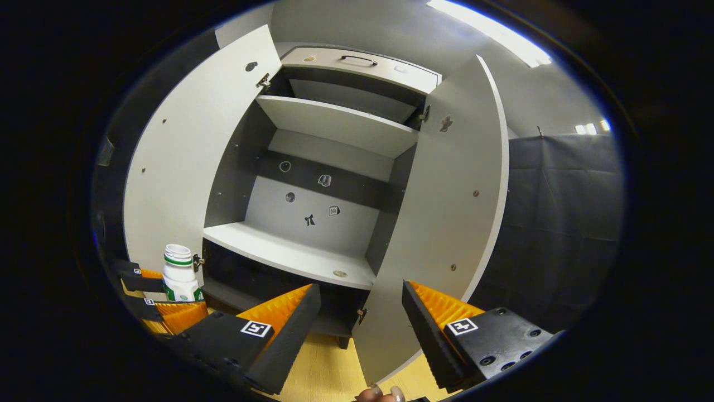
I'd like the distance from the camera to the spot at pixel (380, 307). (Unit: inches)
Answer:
Roughly 12.8 in from the viewpoint.
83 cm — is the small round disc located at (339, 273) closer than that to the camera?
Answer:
yes
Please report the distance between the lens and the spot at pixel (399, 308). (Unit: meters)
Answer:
The depth is 0.256 m.
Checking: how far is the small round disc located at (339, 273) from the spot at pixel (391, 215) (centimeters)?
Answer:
Just about 22.7 cm.
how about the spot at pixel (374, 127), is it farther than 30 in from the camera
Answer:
no
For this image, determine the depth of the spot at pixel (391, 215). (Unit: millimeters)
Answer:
Roughly 491 mm.
